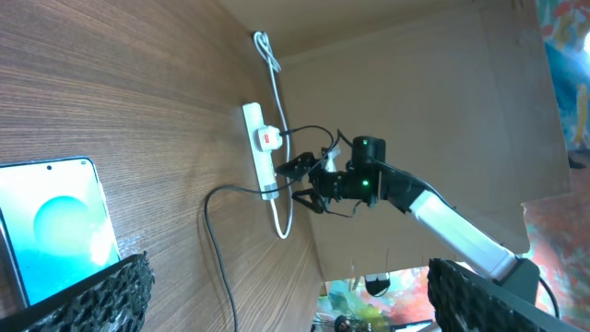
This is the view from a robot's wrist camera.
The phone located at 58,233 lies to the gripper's left.
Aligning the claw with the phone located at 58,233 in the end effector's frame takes 0.162 m left and 0.058 m down.
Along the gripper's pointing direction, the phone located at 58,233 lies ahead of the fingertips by 0.091 m.
